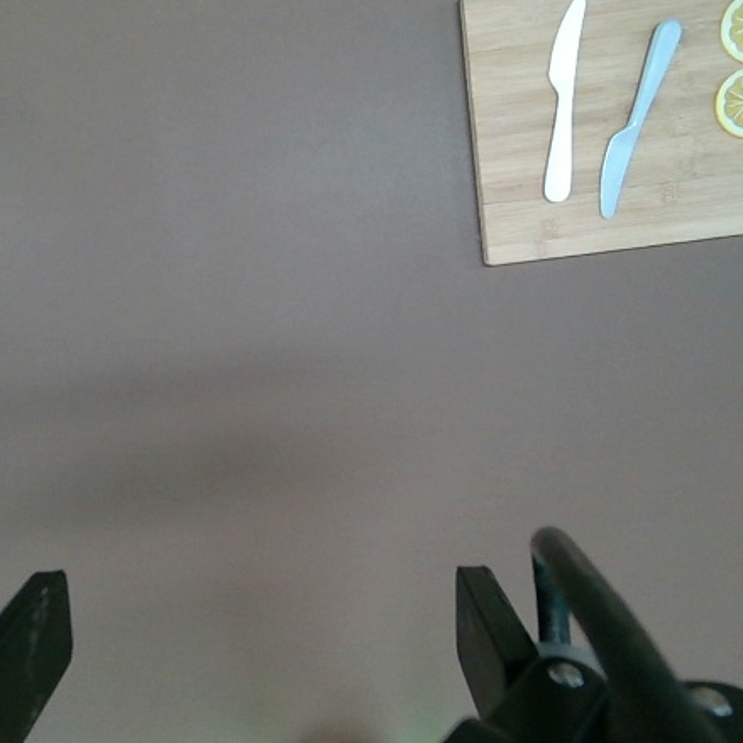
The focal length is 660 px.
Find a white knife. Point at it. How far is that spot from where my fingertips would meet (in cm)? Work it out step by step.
Where the fingertips would meet: pixel (262, 577), depth ≈ 16.4 cm
White knife: pixel (566, 44), depth ≈ 56.7 cm
Ahead = object depth - fingertip depth = 56.7 - 16.4 = 40.3 cm
Right of the fingertips ≈ 23.8 cm
Down from the fingertips ≈ -31.7 cm
Straight-line distance = sqrt(ahead^2 + right^2 + down^2) = sqrt(40.3^2 + 23.8^2 + (-31.7)^2) = 56.5 cm
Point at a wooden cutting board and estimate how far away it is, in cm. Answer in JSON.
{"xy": [698, 183], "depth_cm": 58.3}
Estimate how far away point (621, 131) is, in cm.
57.7
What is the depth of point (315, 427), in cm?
63.4
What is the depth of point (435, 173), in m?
0.600
